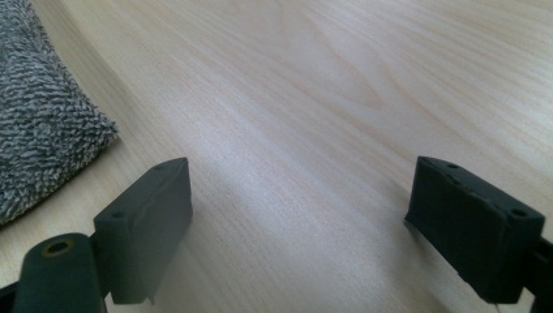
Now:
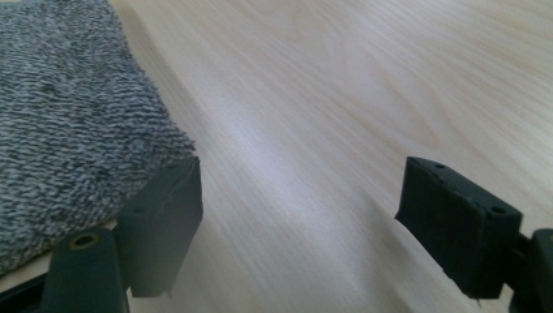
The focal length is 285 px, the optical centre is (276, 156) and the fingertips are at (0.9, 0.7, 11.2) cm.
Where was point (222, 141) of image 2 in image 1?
[152, 122]
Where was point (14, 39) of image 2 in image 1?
out of view
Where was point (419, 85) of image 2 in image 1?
[361, 47]
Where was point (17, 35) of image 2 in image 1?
out of view
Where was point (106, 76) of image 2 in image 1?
[6, 58]
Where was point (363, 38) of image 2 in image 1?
[304, 6]
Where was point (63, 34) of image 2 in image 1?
out of view
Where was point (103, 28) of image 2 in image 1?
[5, 8]
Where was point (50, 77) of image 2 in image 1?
out of view
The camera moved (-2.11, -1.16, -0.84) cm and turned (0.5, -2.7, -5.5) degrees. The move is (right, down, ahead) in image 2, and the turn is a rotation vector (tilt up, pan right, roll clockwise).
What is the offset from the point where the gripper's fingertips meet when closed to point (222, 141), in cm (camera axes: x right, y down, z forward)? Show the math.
Same point in image 1: (152, 122)
Lens distortion: small
Without the rotation = (152, 122) rotated by (-0.5, 2.7, 5.5) degrees = (171, 114)
Parallax in x = 171 - 222 = -51 px
Pixels from centre = 171 - 276 = -105 px
Depth = (focal length * move right - pixels from centre * move ahead) / parallax = (285 * (-2.11) - (-105) * (-0.84)) / (-51) = (-601.35 - 88.2) / (-51) = -689.55 / (-51) = 13.5 cm
Right of the camera = (x - centre x) * depth / focal length = (222 - 276) * 13.5 / 285 = -2.6 cm
Down from the camera = (y - centre y) * depth / focal length = (141 - 156) * 13.5 / 285 = -0.7 cm
Offset = (right, down, depth) - fingertips = (-2.6, -0.7, 13.5) - (0.9, 0.7, 11.2) = (-3.5, -1.4, 2.3) cm
Is that point where the fingertips would close? no
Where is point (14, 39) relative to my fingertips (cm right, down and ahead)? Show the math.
Same point in image 1: out of view, so can't triangulate
Depth ~ 13.8 cm
Right of the camera = (x - centre x) * depth / focal length = (14 - 276) * 13.8 / 285 = -12.7 cm
Down from the camera = (y - centre y) * depth / focal length = (39 - 156) * 13.8 / 285 = -5.7 cm
Offset = (right, down, depth) - fingertips = (-12.7, -5.7, 13.8) - (0.9, 0.7, 11.2) = (-13.6, -6.4, 2.6) cm
Is that point where the fingertips would close? no
